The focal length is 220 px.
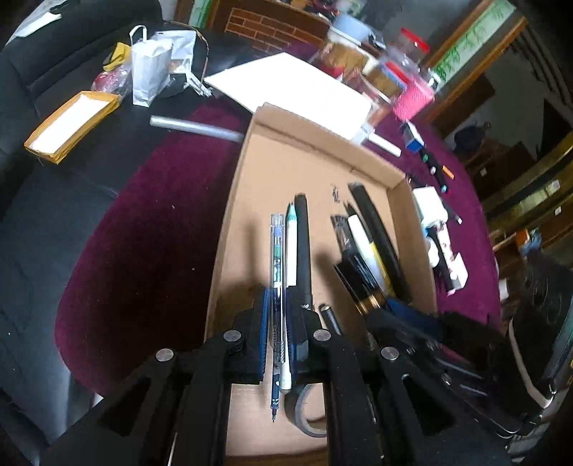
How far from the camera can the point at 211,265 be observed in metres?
0.151

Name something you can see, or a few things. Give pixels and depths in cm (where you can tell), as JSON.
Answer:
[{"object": "white sheet", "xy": [294, 90], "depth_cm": 21.8}, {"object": "shallow cardboard box", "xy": [287, 151], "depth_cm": 21.2}, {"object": "clear blue pen", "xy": [278, 247]}]

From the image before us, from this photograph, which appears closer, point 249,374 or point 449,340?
point 249,374

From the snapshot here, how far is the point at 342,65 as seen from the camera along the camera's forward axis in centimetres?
27.5

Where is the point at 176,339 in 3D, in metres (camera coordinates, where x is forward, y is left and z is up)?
(0.122, 0.065, -0.067)

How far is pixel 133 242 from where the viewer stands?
135 mm

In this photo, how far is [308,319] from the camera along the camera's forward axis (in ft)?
0.296

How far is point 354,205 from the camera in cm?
22.0

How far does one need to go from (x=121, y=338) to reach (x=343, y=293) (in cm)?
17.2

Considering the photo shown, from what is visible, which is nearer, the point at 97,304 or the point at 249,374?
the point at 249,374

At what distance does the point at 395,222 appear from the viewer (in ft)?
0.792

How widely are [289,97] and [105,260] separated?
0.767 ft

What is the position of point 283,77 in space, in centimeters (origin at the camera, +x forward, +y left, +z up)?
(22.5, -0.9, 19.7)

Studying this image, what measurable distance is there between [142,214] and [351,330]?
0.616 feet

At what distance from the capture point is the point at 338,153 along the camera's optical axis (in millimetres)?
224

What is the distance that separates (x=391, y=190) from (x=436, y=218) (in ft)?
0.298

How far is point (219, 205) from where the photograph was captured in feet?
0.561

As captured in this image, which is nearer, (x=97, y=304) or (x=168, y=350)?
(x=168, y=350)
